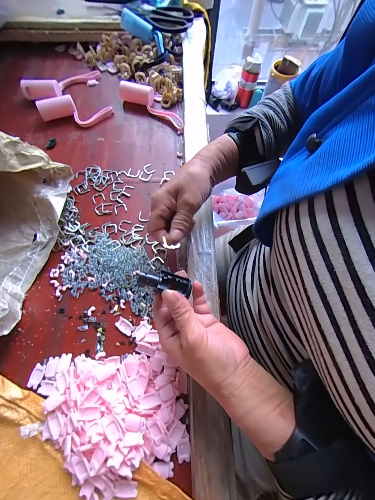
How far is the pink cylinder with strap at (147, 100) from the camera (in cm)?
41.8
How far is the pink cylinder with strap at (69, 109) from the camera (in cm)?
40.7
